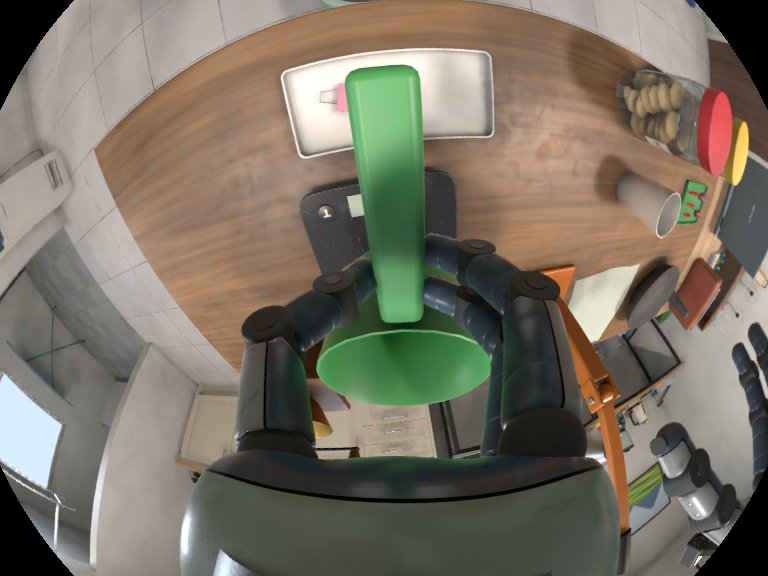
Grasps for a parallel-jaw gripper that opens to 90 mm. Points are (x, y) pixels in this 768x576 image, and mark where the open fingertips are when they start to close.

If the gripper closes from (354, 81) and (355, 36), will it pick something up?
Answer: Yes

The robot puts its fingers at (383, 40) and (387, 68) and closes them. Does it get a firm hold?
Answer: Yes

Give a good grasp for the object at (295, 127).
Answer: [[385, 41], [389, 66]]

